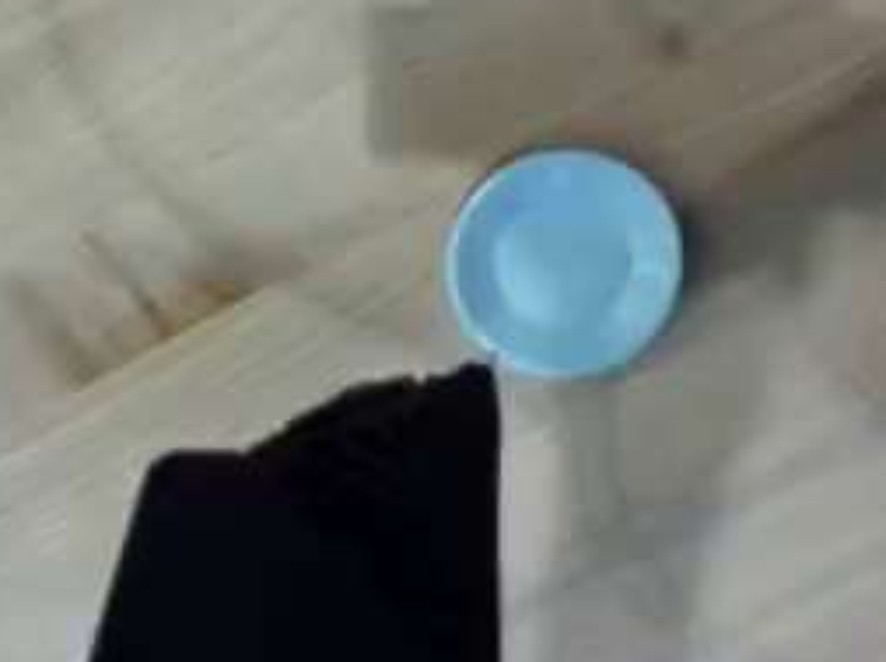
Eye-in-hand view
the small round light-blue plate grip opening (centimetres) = 7.9
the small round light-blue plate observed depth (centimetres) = 43.2
